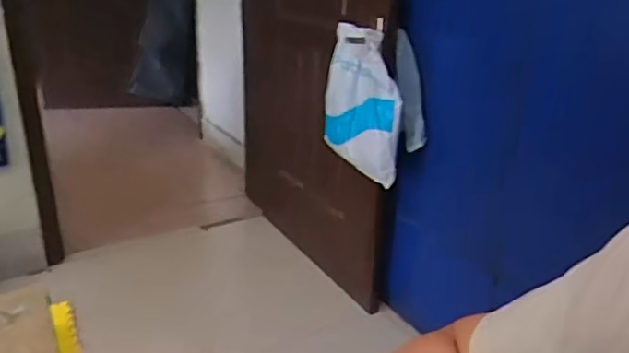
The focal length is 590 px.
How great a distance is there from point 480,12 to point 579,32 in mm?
328

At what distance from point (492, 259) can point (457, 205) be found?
0.200m

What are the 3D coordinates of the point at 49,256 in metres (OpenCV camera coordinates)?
(-0.855, 0.259, 1.888)

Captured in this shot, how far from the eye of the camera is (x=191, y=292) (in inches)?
68.83

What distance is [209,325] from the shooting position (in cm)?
169.9

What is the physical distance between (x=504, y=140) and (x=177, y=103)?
1530 mm

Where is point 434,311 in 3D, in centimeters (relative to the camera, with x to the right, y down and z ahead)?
(36.1, 40.4, 175.8)

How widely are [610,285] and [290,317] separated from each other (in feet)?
4.934

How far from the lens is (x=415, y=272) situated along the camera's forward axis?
5.746 feet

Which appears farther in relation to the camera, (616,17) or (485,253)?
(485,253)

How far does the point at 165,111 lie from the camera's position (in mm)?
2598

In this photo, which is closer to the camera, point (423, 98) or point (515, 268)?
point (423, 98)

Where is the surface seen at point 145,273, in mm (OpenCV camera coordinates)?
(-528, 302, 1827)

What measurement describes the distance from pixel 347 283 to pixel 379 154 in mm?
455

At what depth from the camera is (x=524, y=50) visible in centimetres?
152.3

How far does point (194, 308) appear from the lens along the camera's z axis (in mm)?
1719

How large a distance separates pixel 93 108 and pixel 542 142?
2.037 metres

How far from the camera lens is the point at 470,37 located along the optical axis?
1413mm

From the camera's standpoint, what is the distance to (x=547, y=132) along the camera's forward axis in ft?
5.438

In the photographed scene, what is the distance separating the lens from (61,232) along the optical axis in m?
1.940
